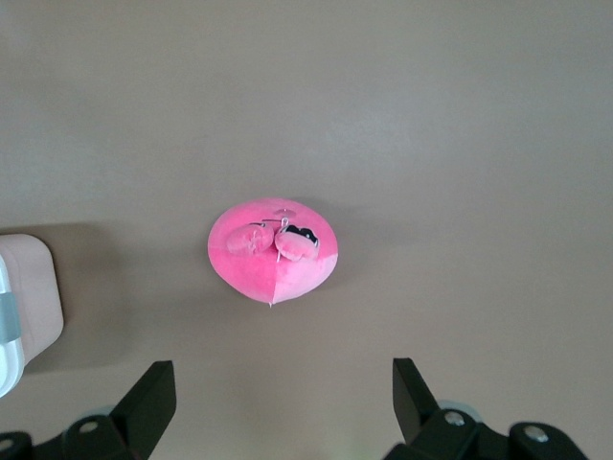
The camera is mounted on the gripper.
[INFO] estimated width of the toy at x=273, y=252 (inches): 7.1
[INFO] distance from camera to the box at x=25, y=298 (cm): 52.6
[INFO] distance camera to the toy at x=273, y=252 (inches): 18.6
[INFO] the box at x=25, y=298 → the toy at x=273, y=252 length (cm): 37.2
